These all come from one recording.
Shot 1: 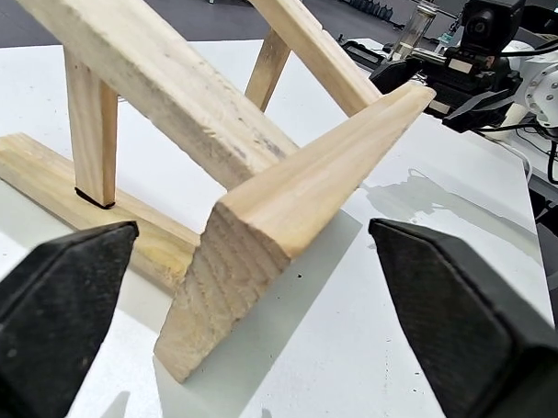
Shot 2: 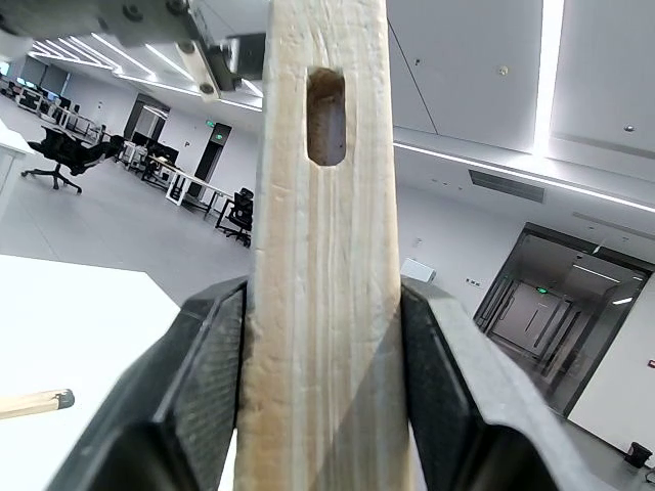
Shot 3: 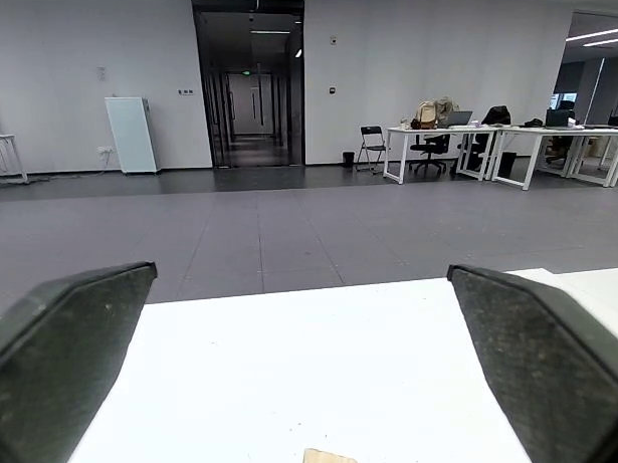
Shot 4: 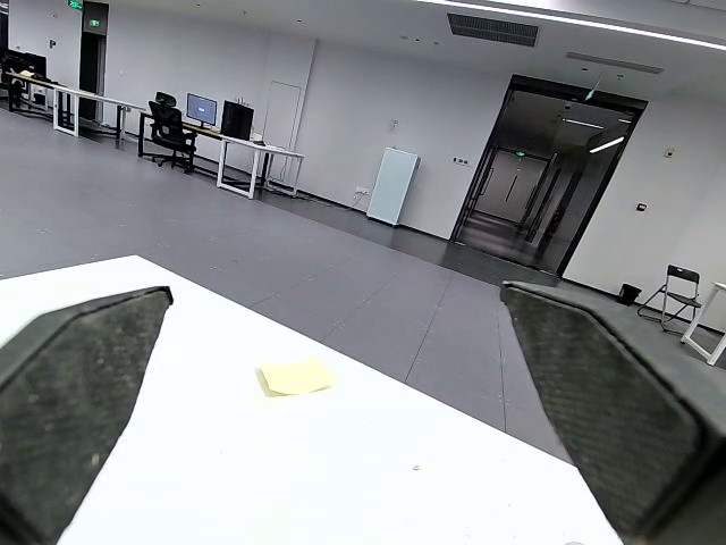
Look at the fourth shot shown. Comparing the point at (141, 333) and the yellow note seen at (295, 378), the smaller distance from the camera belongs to the point at (141, 333).
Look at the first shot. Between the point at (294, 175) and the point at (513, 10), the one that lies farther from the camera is the point at (513, 10).
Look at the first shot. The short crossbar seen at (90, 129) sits 6 inches from the camera.
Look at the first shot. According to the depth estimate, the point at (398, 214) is 14 inches from the camera.
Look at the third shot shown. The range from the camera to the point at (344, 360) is 12 inches.
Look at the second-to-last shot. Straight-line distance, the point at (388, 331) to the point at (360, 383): 3 inches.
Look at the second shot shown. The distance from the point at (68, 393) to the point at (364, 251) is 18 inches.
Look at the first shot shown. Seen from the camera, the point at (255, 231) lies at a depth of 3 inches.
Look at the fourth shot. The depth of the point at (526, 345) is 3 inches.
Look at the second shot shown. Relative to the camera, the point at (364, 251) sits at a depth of 3 inches.
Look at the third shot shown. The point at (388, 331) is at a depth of 13 inches.
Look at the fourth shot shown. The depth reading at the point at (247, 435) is 13 inches.
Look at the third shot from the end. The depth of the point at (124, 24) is 7 inches.
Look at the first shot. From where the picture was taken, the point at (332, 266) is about 10 inches away.
